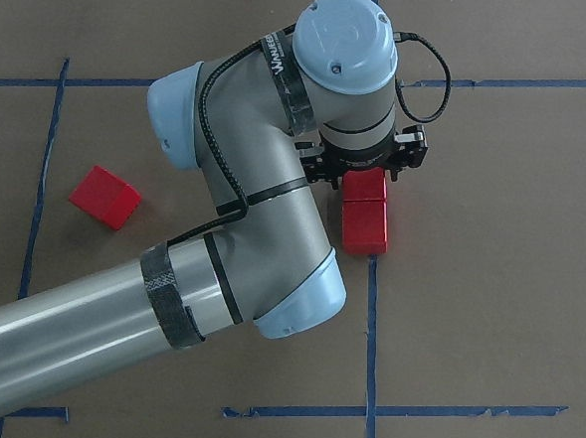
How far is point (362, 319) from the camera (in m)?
0.790
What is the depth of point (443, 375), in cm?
76.8
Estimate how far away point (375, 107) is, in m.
0.576
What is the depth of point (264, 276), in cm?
51.8
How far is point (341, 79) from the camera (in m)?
0.515
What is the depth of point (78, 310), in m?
0.490
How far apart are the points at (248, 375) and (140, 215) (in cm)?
23.2
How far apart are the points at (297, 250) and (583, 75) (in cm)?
52.7
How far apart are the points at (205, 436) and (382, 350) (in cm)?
20.9
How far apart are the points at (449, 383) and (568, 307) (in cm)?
16.3
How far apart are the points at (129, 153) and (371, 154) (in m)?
0.364
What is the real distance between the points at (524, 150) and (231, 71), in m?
0.450
